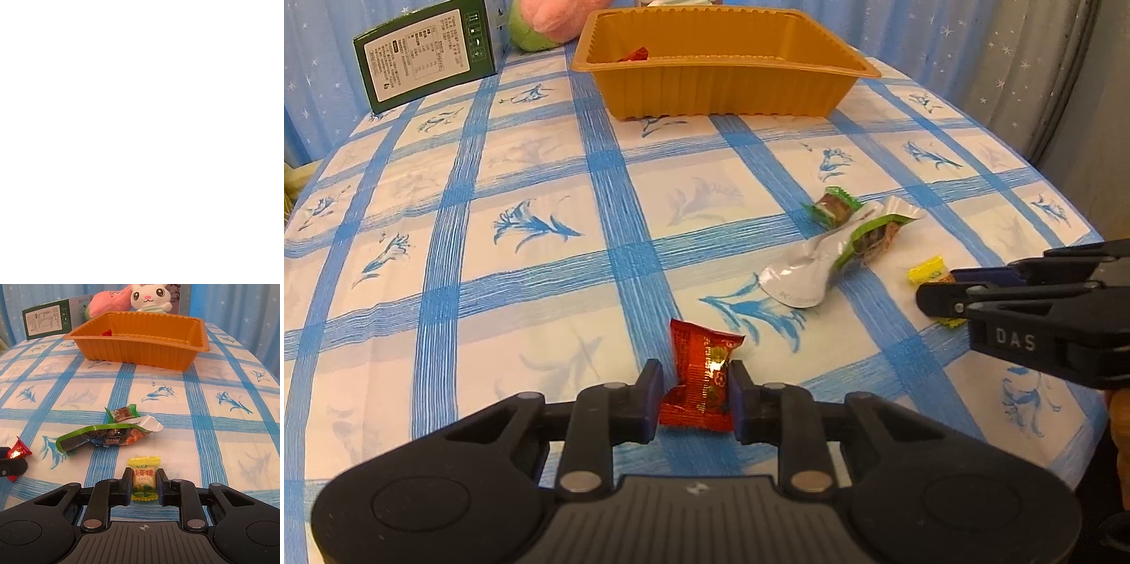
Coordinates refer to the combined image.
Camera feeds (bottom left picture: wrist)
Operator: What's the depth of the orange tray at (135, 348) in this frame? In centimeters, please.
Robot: About 29.2 cm
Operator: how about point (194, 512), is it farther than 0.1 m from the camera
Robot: No
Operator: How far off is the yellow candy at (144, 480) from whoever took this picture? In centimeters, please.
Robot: About 13.3 cm
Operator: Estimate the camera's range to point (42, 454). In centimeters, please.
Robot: About 18.6 cm
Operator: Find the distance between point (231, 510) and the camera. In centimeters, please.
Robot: About 5.8 cm
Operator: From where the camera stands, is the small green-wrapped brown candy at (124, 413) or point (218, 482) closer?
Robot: Point (218, 482)
